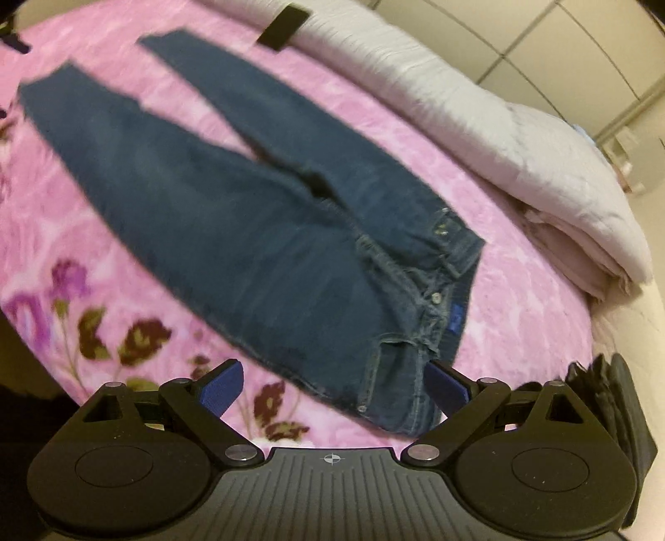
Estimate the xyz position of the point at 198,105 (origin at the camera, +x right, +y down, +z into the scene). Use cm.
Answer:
(-22.5, -30.2, 44.7)

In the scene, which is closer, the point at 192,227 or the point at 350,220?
the point at 192,227

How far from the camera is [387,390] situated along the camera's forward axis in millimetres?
351

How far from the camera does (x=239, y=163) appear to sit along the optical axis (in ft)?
1.364

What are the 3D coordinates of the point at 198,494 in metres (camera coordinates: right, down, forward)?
(-0.022, 0.038, 0.040)

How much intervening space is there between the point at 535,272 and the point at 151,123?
90.9 centimetres

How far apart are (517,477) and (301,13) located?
91.6 cm

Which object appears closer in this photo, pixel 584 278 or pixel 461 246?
pixel 461 246

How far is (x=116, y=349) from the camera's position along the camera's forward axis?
0.860 feet

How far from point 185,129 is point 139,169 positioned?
0.365ft

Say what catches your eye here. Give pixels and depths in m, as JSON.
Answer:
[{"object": "pink bedspread", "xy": [520, 316], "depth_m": 0.562}, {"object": "jeans", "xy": [249, 233], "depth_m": 0.377}]

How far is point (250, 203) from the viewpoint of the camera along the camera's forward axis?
394mm

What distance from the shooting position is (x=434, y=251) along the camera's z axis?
0.493 meters

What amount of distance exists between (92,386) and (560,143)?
4.034 ft

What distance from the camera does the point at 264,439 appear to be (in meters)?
0.290

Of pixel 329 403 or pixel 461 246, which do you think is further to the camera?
pixel 461 246

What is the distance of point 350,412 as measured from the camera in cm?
33.3

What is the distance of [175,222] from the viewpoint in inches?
13.47
